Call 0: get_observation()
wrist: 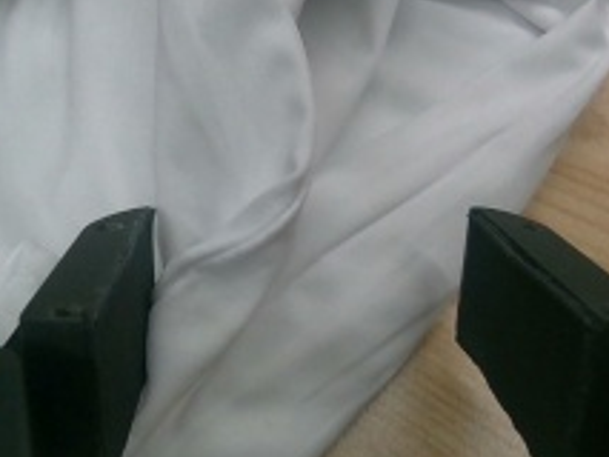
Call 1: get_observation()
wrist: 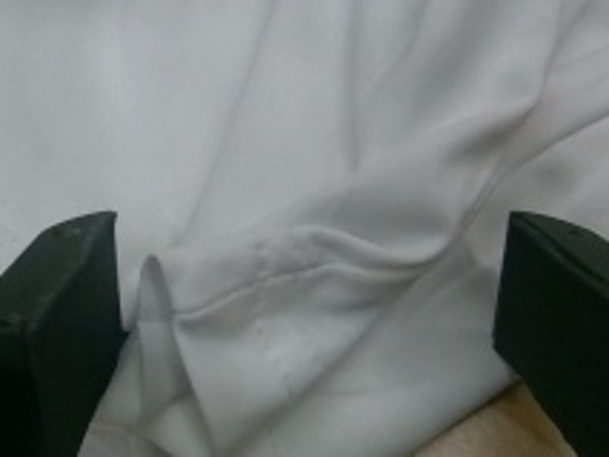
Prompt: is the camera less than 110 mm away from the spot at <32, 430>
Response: yes

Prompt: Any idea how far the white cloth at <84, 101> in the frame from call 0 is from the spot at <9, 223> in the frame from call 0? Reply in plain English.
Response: Measured point to point, the white cloth at <84, 101> in the frame from call 0 and the spot at <9, 223> in the frame from call 0 are 28 mm apart.

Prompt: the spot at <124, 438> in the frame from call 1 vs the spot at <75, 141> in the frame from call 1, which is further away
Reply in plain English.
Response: For the spot at <124, 438> in the frame from call 1 versus the spot at <75, 141> in the frame from call 1, the deeper object is the spot at <75, 141> in the frame from call 1.

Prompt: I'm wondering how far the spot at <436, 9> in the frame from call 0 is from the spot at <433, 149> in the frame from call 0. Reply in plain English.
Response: distance from the spot at <433, 149> in the frame from call 0 to the spot at <436, 9> in the frame from call 0 is roughly 53 mm

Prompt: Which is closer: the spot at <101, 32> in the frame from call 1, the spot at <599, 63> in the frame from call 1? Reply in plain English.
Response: Looking at the spot at <101, 32> in the frame from call 1 and the spot at <599, 63> in the frame from call 1, the camera sits closer to the spot at <599, 63> in the frame from call 1.

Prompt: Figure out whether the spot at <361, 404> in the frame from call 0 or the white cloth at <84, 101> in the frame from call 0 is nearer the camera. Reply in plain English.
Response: Between the white cloth at <84, 101> in the frame from call 0 and the spot at <361, 404> in the frame from call 0, the one closer to the camera is the spot at <361, 404> in the frame from call 0.

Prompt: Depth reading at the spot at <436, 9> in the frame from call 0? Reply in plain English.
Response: The camera sees the spot at <436, 9> in the frame from call 0 at a depth of 152 mm.

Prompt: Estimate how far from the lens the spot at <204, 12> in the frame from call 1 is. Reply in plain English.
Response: From the lens, the spot at <204, 12> in the frame from call 1 is about 136 mm away.

